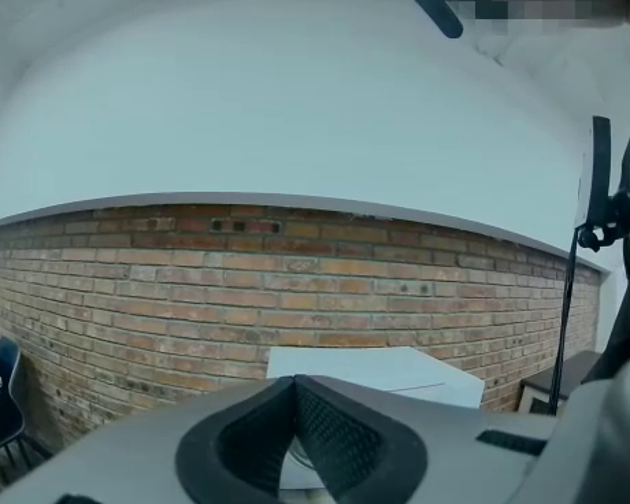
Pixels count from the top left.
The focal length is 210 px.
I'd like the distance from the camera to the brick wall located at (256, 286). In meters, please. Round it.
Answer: 0.64
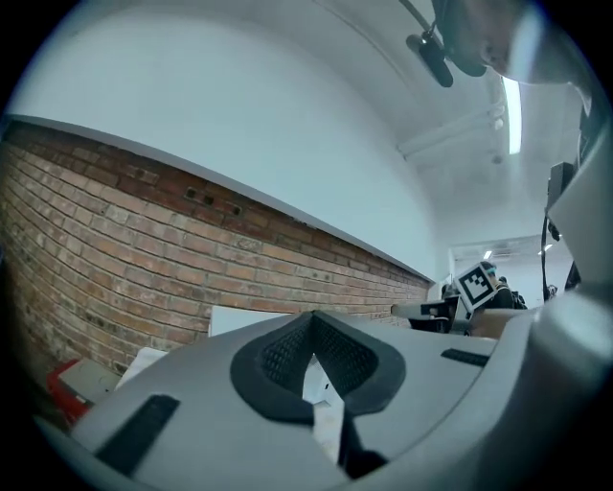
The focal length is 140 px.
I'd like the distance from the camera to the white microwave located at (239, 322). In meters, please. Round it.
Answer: 0.39
